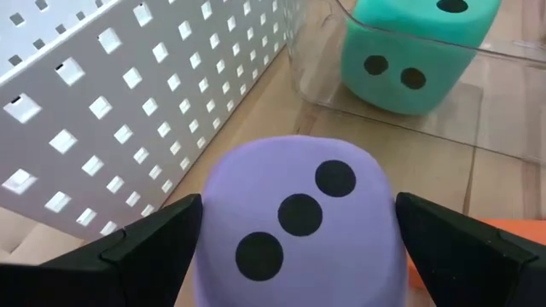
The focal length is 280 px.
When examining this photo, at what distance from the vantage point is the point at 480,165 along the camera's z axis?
196mm

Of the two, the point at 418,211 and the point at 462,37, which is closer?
the point at 418,211

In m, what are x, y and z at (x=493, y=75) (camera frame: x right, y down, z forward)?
(0.129, -0.048, 0.162)

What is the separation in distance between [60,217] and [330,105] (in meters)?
0.190

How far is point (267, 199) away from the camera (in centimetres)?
10.3

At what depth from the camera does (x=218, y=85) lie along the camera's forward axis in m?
0.196

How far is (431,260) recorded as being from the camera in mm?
85

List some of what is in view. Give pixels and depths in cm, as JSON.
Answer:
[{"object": "teal die", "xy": [417, 51], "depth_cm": 17.0}, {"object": "purple die", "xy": [298, 223], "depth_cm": 9.9}, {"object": "white basket", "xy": [128, 111], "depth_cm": 13.3}]

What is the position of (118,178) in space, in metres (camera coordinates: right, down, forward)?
(-0.082, 0.012, 0.143)

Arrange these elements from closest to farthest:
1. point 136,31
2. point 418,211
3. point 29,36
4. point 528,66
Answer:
point 418,211 → point 136,31 → point 528,66 → point 29,36

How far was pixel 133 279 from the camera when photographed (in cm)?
6.4

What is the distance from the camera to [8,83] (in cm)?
8.6

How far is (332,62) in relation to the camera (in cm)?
20.1

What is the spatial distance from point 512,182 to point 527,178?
12mm

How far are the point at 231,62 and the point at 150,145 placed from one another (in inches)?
3.35

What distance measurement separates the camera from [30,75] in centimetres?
9.1

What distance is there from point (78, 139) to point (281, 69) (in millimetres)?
177

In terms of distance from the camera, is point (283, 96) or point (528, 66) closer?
point (528, 66)
